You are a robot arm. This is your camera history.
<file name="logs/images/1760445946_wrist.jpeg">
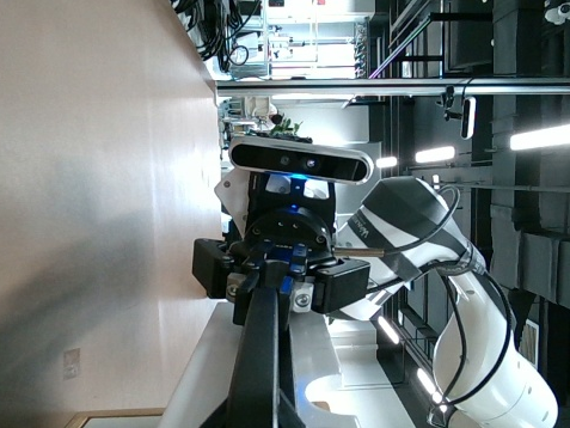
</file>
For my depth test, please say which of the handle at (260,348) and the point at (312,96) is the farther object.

The point at (312,96)

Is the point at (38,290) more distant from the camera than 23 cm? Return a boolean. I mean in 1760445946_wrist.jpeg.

True

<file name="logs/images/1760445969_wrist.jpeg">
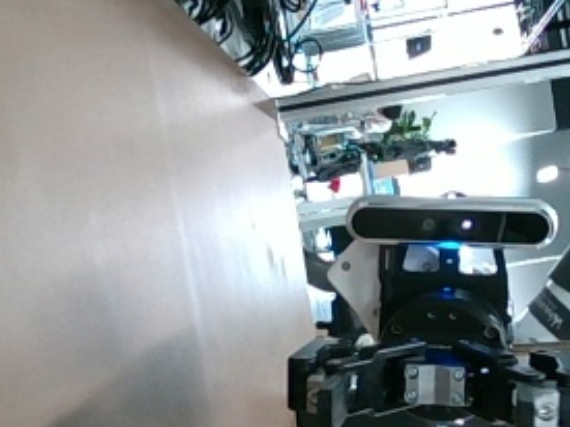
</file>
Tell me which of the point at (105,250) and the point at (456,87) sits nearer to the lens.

The point at (105,250)

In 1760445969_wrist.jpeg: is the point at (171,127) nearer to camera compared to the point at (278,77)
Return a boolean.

True

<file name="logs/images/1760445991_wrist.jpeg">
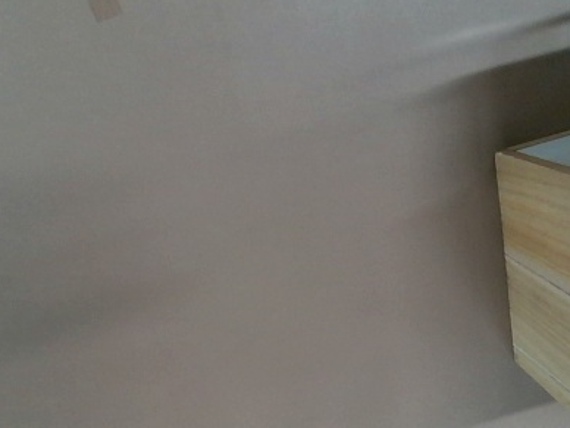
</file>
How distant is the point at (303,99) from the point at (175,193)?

14.9 cm

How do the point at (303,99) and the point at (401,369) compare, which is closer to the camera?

The point at (303,99)

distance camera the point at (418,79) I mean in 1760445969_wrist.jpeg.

141.9 cm

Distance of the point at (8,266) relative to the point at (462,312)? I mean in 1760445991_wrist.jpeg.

48.1 cm

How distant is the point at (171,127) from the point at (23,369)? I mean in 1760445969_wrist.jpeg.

39.6 cm

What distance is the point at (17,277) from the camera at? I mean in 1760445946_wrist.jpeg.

30.5 cm

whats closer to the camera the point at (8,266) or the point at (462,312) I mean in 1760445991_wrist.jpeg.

The point at (8,266)

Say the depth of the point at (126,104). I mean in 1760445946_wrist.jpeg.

54.7 cm

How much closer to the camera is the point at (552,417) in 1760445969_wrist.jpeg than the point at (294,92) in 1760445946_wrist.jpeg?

98.0 cm

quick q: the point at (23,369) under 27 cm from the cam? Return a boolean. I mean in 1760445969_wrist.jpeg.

False

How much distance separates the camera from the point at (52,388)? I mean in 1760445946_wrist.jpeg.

34.2 cm

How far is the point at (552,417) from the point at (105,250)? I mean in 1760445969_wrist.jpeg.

30.8 cm

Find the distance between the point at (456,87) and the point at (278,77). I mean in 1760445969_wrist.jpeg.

31.1 cm

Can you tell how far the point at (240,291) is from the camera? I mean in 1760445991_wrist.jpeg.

58.5 cm

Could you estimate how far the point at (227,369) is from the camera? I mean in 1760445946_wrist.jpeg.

19.6 cm

